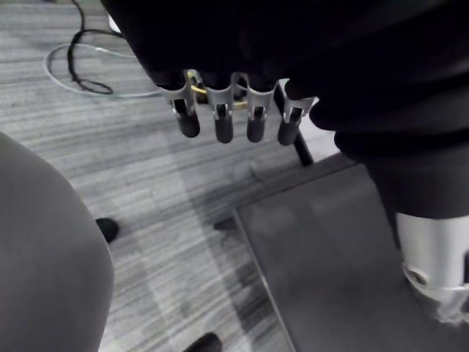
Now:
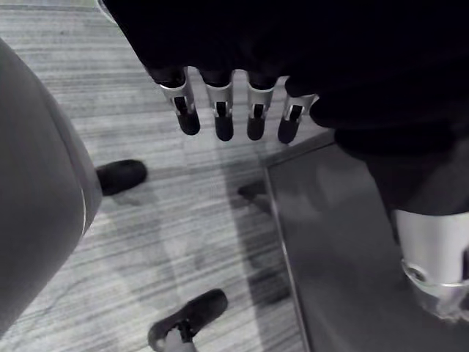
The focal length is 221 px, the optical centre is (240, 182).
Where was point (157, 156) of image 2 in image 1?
[126, 210]
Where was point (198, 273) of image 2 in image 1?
[186, 321]
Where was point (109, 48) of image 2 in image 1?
[64, 112]
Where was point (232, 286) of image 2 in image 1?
[223, 326]
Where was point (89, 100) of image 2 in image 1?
hidden
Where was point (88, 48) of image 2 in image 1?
[41, 116]
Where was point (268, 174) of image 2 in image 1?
[238, 215]
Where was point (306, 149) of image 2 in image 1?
[264, 194]
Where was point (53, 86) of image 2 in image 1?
hidden
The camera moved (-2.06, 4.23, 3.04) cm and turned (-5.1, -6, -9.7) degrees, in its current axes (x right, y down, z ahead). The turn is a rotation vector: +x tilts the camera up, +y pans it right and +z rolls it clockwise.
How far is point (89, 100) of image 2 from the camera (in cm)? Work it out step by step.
Same point in image 1: hidden, so can't triangulate
Estimated depth: about 56.6 cm
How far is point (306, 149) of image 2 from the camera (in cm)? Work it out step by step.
Same point in image 1: (264, 194)
Lens distortion: small
With the camera's turn undone = (264, 194) rotated by (5.1, 6, 9.7) degrees = (287, 180)
Shift in y = 180 - 149 = 31 px
Pixels from centre = 180 - 182 = -2 px
Depth = (focal length * move down - pixels from centre * move ahead) / shift = (221 * 4.23 - (-2) * 3.04) / 31 = (934.83 - (-6.08)) / 31 = 940.91 / 31 = 30.4 cm
